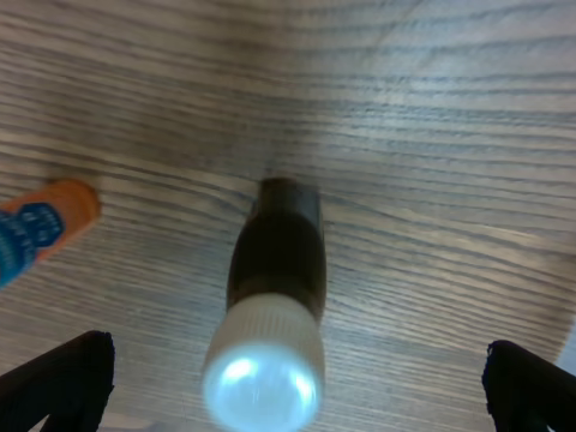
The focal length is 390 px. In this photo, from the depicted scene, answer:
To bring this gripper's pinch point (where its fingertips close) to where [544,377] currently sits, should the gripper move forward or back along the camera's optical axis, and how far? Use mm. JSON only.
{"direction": "back", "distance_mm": 23}

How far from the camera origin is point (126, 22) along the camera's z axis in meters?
0.17

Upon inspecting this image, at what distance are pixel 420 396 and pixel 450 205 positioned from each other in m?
0.12

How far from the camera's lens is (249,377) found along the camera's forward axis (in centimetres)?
8.7

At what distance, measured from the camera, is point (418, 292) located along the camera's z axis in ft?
0.66

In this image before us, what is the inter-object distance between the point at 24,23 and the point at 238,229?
0.13 metres

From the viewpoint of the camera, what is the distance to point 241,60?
17.0cm

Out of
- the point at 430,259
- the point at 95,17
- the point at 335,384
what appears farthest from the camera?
the point at 335,384

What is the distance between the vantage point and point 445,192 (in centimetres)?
18.3

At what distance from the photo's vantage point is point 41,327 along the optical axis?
22.1cm

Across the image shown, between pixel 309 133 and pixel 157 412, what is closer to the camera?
pixel 309 133

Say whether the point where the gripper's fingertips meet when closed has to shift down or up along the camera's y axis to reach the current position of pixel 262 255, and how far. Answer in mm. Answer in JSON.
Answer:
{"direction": "up", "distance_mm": 22}

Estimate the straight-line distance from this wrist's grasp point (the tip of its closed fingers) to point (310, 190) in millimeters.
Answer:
103

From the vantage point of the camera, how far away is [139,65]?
0.17m

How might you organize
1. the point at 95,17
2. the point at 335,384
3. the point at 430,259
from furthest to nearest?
1. the point at 335,384
2. the point at 430,259
3. the point at 95,17

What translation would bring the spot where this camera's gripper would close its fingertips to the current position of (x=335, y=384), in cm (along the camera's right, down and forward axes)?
(2.6, 6.3, 12.7)

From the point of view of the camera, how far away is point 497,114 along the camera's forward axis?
0.17 meters

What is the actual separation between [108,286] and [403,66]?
0.602 feet

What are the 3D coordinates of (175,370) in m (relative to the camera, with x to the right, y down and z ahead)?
(-0.064, 0.089, 0.225)

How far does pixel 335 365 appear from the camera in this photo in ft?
0.71

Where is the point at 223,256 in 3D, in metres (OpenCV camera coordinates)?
(-0.033, 0.021, 0.201)

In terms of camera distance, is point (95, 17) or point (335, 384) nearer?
point (95, 17)

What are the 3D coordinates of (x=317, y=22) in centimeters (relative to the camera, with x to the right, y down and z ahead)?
(1.3, -8.2, 16.4)

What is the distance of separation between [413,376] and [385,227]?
0.09 meters

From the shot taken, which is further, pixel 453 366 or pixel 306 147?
pixel 453 366

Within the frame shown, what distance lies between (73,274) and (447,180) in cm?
19.7

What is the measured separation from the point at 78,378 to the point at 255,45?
0.463 ft
